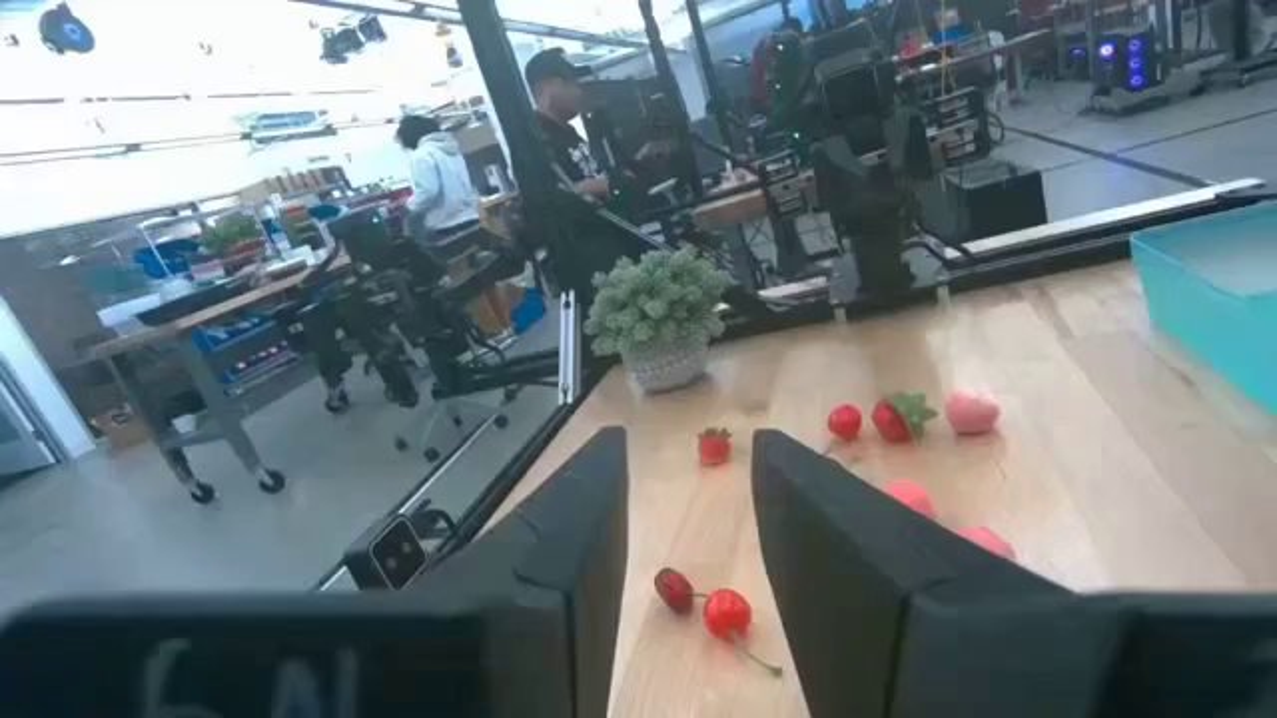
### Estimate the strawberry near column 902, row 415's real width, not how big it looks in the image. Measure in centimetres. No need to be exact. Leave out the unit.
4

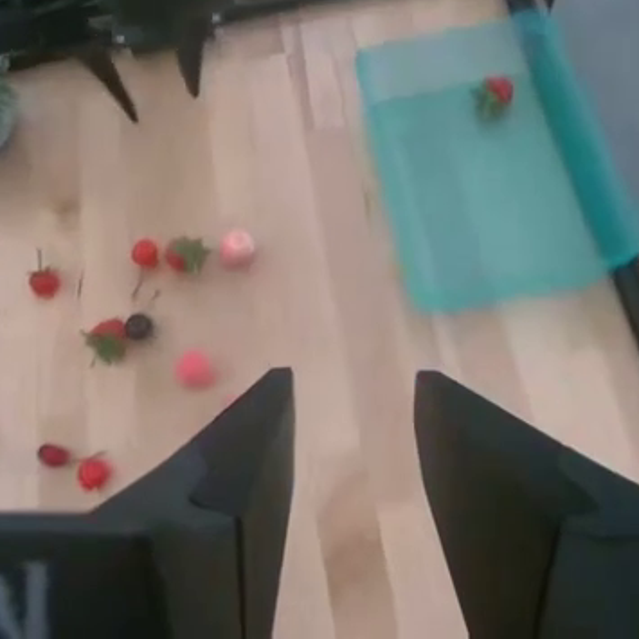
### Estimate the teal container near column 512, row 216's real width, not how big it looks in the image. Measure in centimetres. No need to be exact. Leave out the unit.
19

